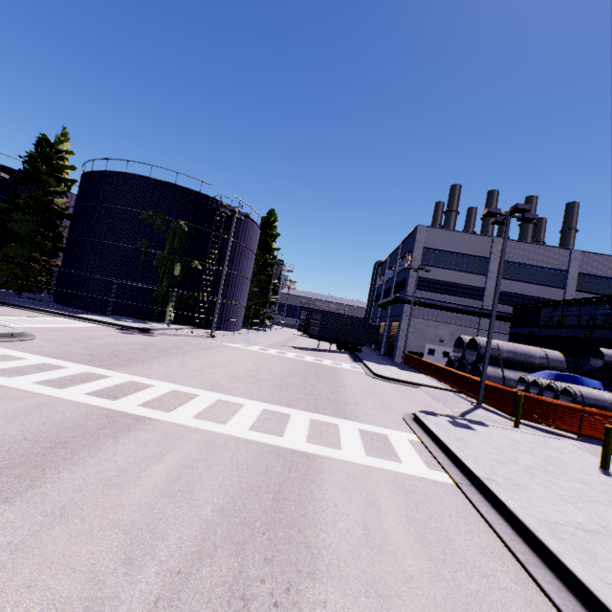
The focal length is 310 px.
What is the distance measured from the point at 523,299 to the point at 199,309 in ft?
109

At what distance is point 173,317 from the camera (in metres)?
27.1

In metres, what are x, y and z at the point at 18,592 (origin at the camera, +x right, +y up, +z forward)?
(-2.51, -2.51, 2.68)

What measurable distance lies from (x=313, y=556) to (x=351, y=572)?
47 cm

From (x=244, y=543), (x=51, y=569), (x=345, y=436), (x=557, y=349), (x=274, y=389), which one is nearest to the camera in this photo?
(x=51, y=569)

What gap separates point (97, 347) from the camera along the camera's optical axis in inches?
515

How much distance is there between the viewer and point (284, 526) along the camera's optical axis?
4.15 m

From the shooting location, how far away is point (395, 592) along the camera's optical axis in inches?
135

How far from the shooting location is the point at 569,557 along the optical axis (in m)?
4.17

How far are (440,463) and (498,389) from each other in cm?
1005

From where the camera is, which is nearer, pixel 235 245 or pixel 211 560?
pixel 211 560

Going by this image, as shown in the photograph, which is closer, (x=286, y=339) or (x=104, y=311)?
(x=104, y=311)

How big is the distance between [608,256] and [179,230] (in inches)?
1700

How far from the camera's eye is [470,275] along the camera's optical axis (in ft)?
108

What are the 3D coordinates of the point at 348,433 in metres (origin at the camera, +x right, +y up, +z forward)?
(1.15, -3.45, 8.27)

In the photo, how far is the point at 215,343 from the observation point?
21.4 m

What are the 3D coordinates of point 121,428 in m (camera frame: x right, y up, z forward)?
(-3.67, -2.45, 6.09)

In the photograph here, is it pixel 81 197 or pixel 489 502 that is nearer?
pixel 489 502

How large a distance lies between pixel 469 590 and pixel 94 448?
19.2 feet

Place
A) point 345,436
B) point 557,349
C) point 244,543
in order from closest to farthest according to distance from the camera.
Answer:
point 244,543
point 345,436
point 557,349

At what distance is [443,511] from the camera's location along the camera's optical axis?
5281mm

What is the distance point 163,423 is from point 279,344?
74.6 ft

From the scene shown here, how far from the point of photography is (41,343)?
11.9m
